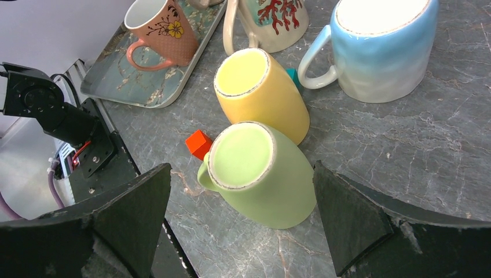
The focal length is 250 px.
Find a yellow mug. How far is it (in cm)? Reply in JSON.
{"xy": [258, 95], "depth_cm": 21.3}
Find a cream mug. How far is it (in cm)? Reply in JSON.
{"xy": [273, 18], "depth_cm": 31.7}
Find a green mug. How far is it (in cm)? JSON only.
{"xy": [256, 169], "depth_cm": 17.5}
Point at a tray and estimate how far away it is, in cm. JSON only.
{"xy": [114, 82], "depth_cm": 51.5}
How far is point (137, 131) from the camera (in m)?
0.419
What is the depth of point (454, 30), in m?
0.263
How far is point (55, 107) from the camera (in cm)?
38.7
